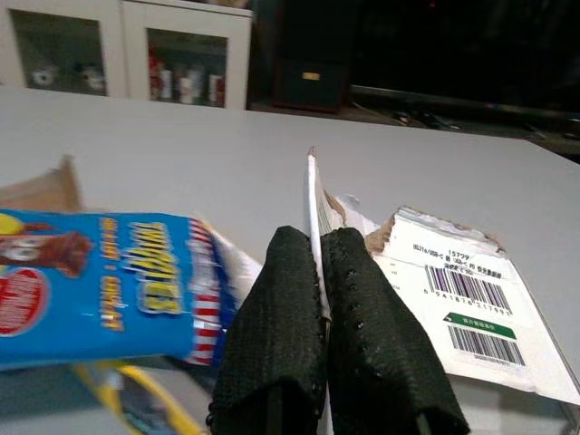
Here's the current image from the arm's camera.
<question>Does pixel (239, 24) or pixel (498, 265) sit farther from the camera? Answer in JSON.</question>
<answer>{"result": "pixel (239, 24)"}</answer>
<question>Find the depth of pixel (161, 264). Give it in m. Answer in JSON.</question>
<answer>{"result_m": 0.178}</answer>
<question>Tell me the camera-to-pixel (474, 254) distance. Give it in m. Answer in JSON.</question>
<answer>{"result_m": 0.166}</answer>
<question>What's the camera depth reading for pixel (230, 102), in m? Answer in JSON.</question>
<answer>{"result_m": 1.108}</answer>
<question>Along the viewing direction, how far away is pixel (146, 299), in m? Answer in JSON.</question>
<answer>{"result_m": 0.157}</answer>
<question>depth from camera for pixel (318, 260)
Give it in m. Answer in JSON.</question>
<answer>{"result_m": 0.084}</answer>
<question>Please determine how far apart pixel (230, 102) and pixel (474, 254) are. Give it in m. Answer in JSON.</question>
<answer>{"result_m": 1.038}</answer>
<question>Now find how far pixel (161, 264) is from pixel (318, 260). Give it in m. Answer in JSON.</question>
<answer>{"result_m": 0.116}</answer>
